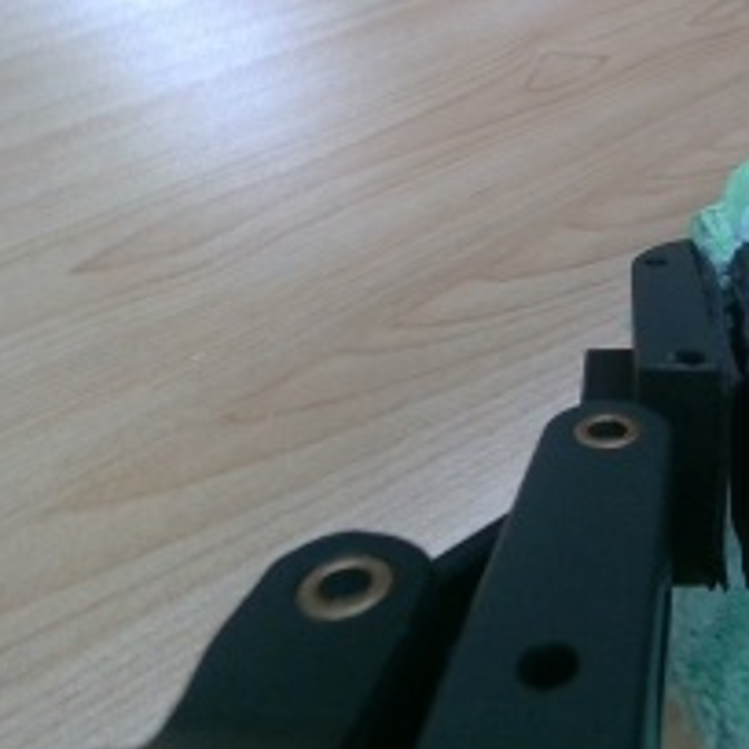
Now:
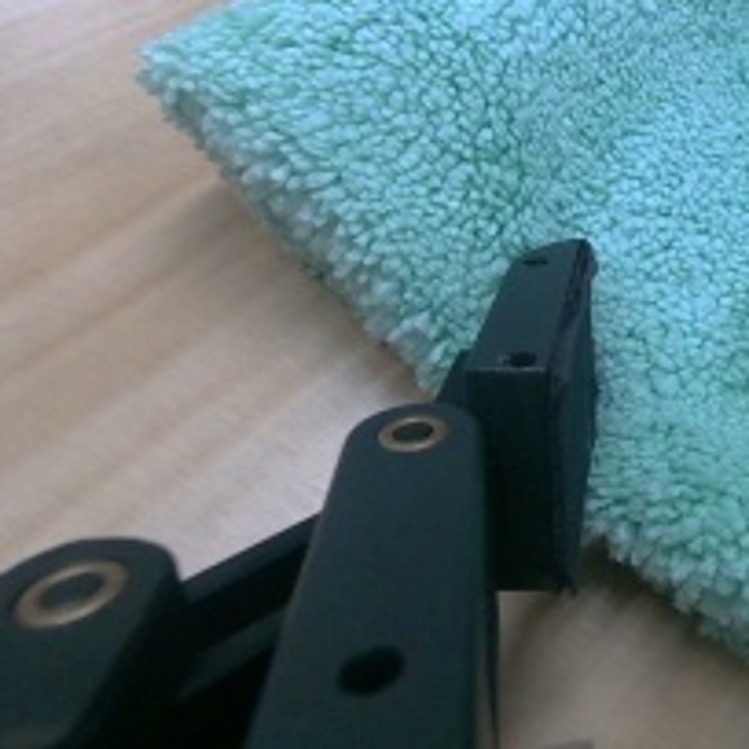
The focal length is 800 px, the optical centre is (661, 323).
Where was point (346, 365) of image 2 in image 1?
out of view
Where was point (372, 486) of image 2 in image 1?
on the gripper
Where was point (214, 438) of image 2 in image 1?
out of view
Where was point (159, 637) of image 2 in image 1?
on the gripper
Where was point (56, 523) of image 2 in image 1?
out of view
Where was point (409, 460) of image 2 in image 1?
on the gripper
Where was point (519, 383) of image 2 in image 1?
on the gripper
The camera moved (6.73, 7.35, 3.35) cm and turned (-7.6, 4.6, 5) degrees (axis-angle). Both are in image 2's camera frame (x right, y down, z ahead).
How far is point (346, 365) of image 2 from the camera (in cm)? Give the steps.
Same point in image 1: out of view, so can't triangulate
Depth by eye ≈ 11.1 cm
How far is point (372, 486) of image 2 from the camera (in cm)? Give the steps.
Same point in image 1: it moves with the camera, so can't triangulate
Depth by eye ≈ 6.4 cm
